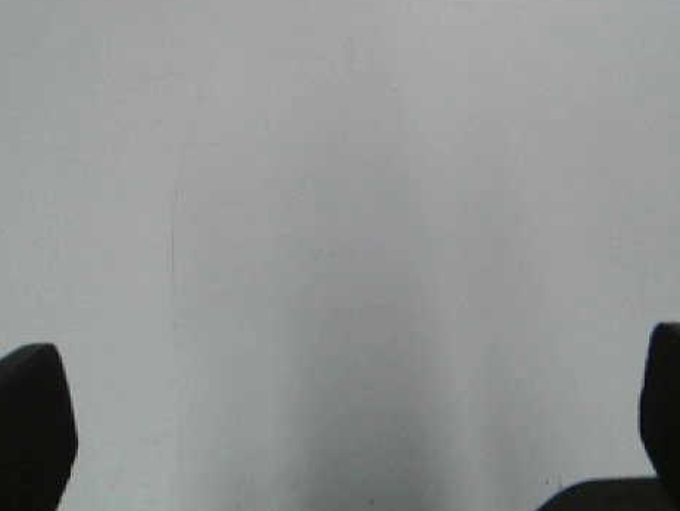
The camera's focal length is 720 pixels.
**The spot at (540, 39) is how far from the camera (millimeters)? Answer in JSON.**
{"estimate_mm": 416}

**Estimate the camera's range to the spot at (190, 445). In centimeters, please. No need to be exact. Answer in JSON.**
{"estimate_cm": 32}

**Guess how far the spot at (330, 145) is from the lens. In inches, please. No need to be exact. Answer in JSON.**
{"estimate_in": 15}

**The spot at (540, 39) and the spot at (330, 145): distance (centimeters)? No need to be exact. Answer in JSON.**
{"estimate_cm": 14}

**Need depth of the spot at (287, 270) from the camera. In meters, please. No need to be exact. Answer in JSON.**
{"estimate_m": 0.35}

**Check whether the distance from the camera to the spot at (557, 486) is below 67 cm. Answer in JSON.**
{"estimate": true}

